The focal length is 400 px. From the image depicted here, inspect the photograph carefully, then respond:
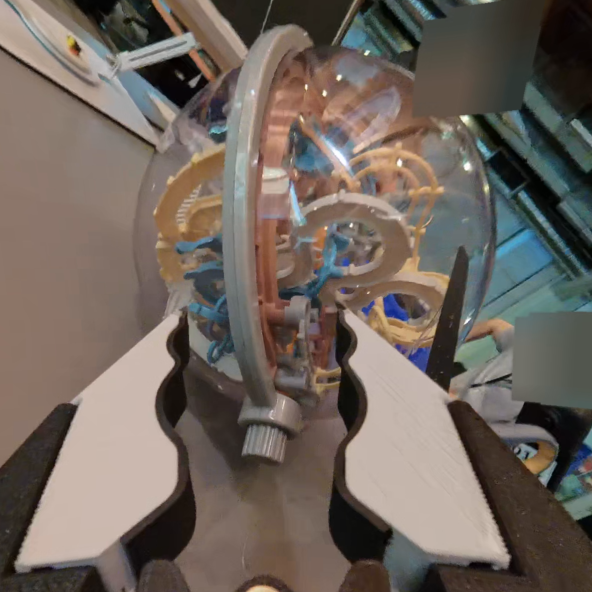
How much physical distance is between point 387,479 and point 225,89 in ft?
0.550

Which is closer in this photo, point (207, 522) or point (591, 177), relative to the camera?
point (207, 522)

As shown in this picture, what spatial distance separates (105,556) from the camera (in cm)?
5.4

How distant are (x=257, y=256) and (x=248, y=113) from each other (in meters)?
0.047

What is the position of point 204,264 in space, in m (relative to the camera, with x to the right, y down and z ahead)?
(-0.036, -0.011, 0.157)

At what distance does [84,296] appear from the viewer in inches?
8.38

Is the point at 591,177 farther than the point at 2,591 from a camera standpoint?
Yes

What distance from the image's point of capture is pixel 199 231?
0.160m

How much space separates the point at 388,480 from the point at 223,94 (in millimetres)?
165

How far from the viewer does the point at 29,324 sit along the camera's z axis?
6.68 inches

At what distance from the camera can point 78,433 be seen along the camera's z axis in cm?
7.7

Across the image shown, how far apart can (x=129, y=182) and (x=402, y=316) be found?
29.6cm

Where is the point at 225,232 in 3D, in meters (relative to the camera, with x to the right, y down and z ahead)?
(-0.024, -0.020, 0.135)

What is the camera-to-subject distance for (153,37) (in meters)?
3.019

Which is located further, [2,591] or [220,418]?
[220,418]

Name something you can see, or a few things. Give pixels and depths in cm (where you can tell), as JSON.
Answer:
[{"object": "clear plastic maze ball", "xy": [310, 206]}, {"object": "white flat board", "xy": [25, 4], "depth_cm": 43.8}]

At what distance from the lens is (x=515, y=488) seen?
0.072 metres

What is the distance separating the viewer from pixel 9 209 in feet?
0.695
